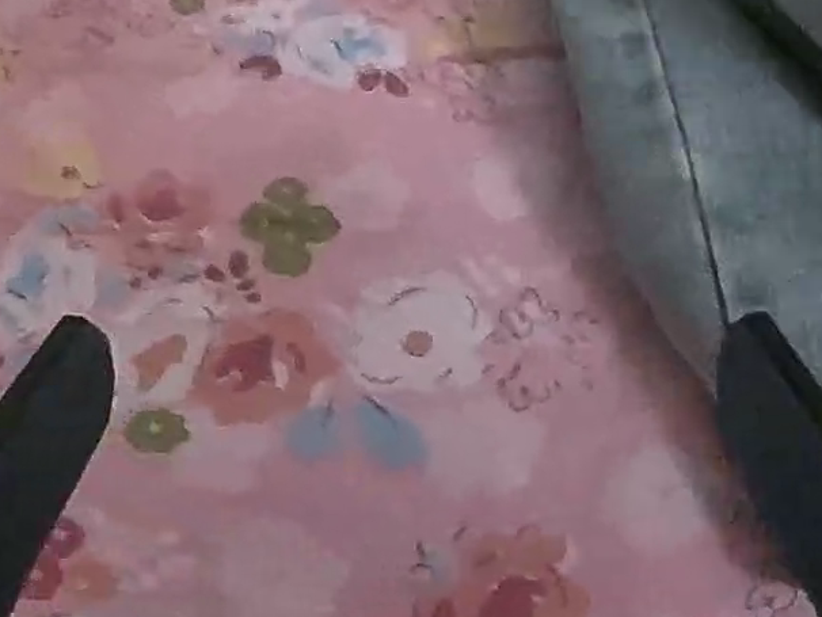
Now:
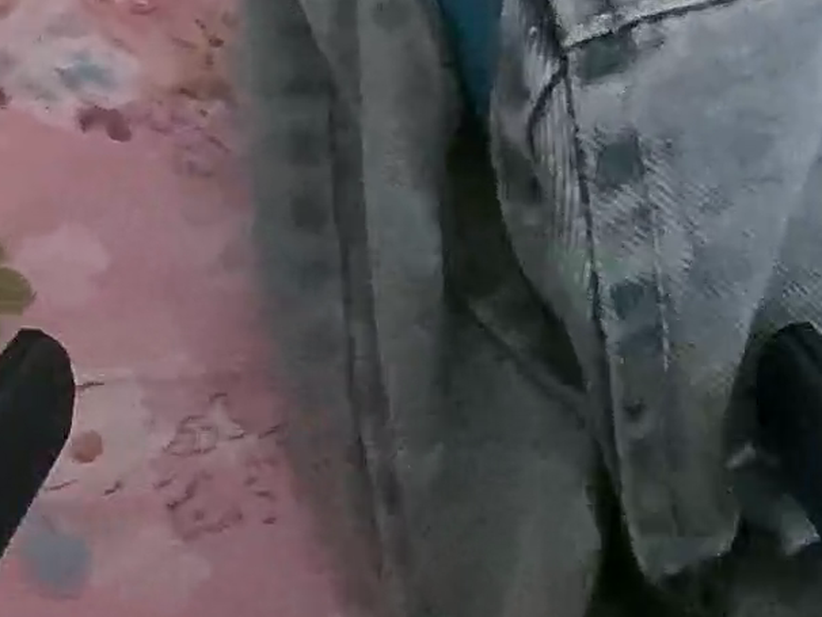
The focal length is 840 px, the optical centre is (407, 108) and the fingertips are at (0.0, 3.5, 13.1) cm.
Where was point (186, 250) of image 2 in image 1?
[480, 179]
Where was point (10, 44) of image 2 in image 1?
[270, 23]
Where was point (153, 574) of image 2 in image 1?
[490, 444]
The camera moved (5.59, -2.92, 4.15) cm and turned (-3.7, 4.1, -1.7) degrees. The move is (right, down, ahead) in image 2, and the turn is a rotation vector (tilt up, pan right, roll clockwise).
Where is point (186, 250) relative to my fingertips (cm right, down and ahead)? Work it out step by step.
Match in image 1: (480, 179)
Lens distortion: small
With the camera's turn undone = (480, 179) rotated by (3.7, -4.1, 1.7) degrees = (418, 126)
Shift in x = 418 - 186 = 232 px
Pixels from centre = 418 - 407 = 11 px
Depth = (focal length · move right - pixels from centre · move ahead) / shift = (840 · 5.59 - 11 · 4.15) / 232 = (4695.6 - 45.65) / 232 = 4649.95 / 232 = 20.0 cm
Right of the camera ≈ -5.4 cm
Down from the camera ≈ 3.5 cm
From the fingertips = (right, down, depth) - fingertips = (-5.4, 3.5, 20.0) - (0.0, 3.5, 13.1) = (-5.4, 0.0, 6.9) cm
If I closed now, would that point be between the fingertips? no
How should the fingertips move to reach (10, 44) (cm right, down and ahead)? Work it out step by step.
Match in image 1: (270, 23)
Lens distortion: too large to triangulate
Estimated depth ≈ 23.6 cm
Right of the camera ≈ -12.1 cm
Down from the camera ≈ -2.0 cm
From the fingertips = (right, down, depth) - fingertips = (-12.1, -2.0, 23.6) - (0.0, 3.5, 13.1) = (-12.1, -5.5, 10.5) cm
If I closed now, would that point be between the fingertips? no
